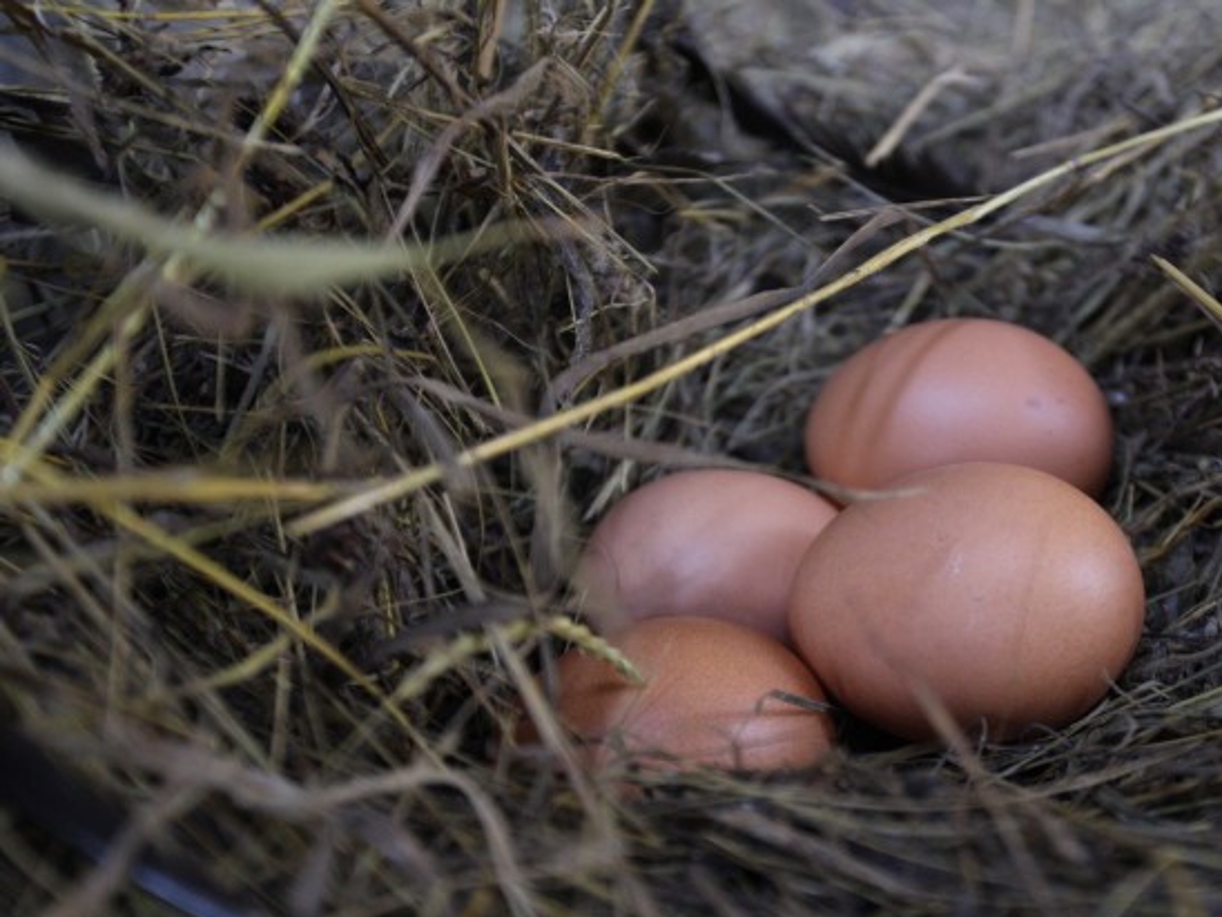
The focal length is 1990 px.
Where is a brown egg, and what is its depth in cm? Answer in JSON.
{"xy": [968, 603], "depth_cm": 30.5}
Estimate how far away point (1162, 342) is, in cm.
38.0
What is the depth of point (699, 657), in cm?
30.8
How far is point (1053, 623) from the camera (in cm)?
30.7
